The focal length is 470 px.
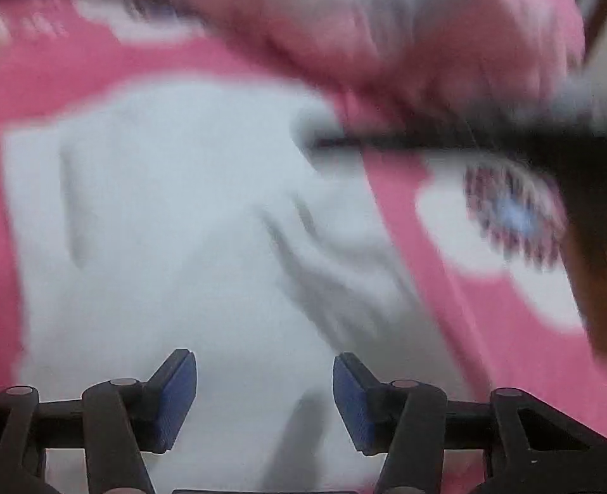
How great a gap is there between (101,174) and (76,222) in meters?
0.04

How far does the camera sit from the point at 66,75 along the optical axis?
34.7 centimetres

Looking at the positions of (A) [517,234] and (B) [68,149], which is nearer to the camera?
(B) [68,149]

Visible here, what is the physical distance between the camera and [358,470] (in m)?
0.20

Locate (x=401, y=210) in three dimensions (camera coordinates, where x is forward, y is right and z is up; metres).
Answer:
(0.368, 0.078, 0.029)

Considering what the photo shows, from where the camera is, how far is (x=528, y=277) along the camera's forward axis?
1.208 feet

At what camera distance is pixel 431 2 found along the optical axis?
37.6 cm

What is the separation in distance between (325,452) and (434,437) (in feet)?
0.43

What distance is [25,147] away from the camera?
24.8cm

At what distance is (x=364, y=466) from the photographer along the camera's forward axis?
0.656ft

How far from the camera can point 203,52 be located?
17.72 inches

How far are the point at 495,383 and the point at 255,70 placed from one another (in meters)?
0.36

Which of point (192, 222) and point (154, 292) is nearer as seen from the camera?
point (154, 292)

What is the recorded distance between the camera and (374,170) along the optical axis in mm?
393

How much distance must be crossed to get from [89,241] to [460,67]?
0.39 meters

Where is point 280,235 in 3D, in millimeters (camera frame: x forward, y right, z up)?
(281, -14, 7)

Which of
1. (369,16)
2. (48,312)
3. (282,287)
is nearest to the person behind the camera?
(48,312)

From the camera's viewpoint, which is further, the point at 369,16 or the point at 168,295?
the point at 369,16

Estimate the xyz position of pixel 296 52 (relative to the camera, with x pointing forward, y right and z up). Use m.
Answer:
(0.432, -0.004, 0.189)

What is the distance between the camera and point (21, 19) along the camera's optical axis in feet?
1.28

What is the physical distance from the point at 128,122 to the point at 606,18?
2.14 m

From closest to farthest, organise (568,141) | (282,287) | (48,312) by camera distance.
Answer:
(568,141) < (48,312) < (282,287)

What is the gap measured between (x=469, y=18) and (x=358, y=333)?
0.30m
